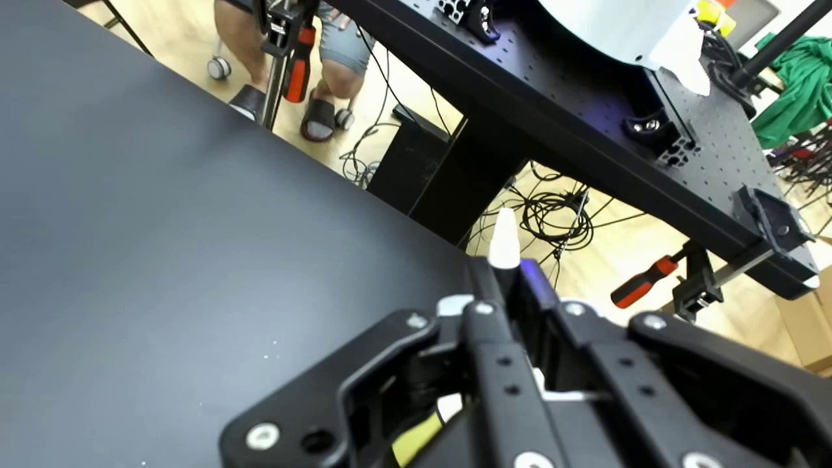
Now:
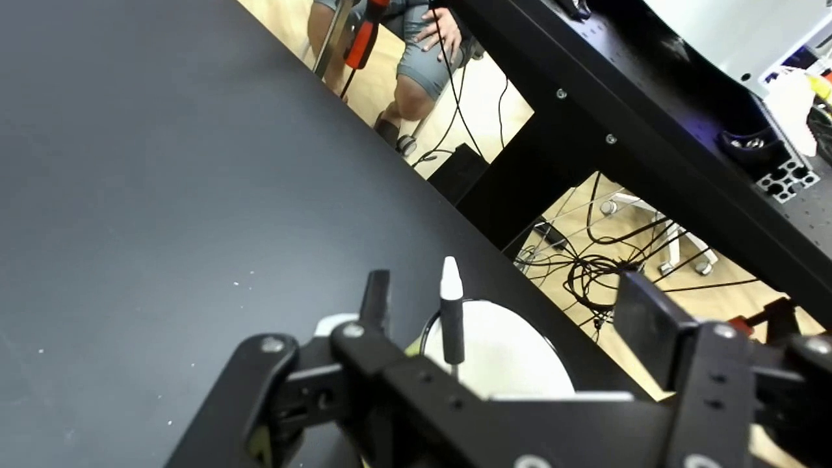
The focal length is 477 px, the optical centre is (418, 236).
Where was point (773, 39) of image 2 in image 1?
[651, 30]
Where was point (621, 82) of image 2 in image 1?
[536, 97]
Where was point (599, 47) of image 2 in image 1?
[513, 69]
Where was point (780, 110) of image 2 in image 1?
[675, 60]
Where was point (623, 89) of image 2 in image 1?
[540, 103]
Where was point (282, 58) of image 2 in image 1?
[234, 124]
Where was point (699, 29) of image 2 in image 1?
[593, 28]
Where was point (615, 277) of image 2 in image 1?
[564, 208]
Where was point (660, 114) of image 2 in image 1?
[573, 119]
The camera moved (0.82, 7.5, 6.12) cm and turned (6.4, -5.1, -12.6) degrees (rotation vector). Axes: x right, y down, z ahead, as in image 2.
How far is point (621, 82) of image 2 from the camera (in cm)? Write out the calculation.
Same point in image 1: (536, 97)
Lens distortion: small
With the camera's turn undone = (536, 97) rotated by (-6.4, 5.1, 12.6) degrees = (601, 183)
Parallax in y = 183 - 82 = 101 px
Pixels from centre = 183 - 236 = -53 px
Depth = (focal length · move down - pixels from centre · move ahead) / parallax = (477 · 7.5 - (-53) · 6.12) / 101 = (3577.5 - (-324.36)) / 101 = 3901.86 / 101 = 38.6 cm
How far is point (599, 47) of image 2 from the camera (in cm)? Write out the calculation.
Same point in image 1: (513, 69)
Lens distortion: small
With the camera's turn undone = (513, 69) rotated by (-6.4, 5.1, 12.6) degrees = (583, 152)
Parallax in y = 152 - 47 = 105 px
Pixels from centre = 152 - 236 = -84 px
Depth = (focal length · move down - pixels from centre · move ahead) / parallax = (477 · 7.5 - (-84) · 6.12) / 105 = (3577.5 - (-514.08)) / 105 = 4091.58 / 105 = 39.0 cm
